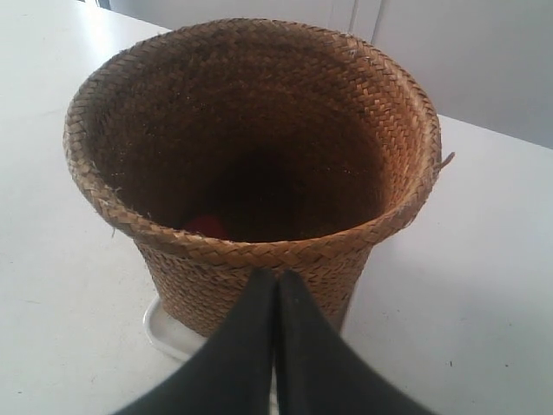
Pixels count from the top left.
- Please report the distance between the lens and the straw basket at (250, 146).
- 48.7 centimeters or so.
- From the camera, how far is the surface at (129, 57)?
- Roughly 33.4 centimeters from the viewpoint.
- The surface at (150, 389) or the surface at (55, 219), which one's closer?
- Pretty sure it's the surface at (150, 389).
- Please tell me whether the surface at (465, 359) or the surface at (22, 218) is farther from the camera.
- I'd go with the surface at (22, 218).
